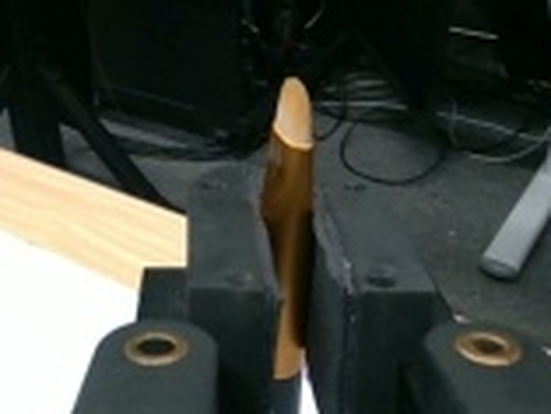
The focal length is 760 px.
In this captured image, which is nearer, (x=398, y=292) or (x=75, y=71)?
(x=398, y=292)

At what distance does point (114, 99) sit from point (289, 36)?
20.46 inches

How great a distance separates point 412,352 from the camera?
0.079m

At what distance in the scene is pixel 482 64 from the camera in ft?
7.156

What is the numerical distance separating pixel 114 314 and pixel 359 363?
15.76 inches

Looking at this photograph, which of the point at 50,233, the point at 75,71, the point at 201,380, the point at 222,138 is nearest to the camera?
the point at 201,380

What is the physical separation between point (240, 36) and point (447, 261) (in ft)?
2.126

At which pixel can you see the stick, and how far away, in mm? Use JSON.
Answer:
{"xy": [286, 173], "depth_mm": 95}

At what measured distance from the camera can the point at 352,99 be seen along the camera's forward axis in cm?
208.9

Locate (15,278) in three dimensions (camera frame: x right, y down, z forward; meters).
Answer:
(-0.170, 0.047, 0.487)

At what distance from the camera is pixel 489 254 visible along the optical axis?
150.3cm

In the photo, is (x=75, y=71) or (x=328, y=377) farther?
(x=75, y=71)

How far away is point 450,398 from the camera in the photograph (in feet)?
0.220

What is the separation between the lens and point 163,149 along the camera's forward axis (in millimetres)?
1834

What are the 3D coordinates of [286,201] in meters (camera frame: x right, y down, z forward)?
(0.001, -0.001, 0.096)

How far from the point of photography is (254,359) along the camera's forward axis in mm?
79

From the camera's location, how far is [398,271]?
81mm

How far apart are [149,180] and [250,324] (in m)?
1.706
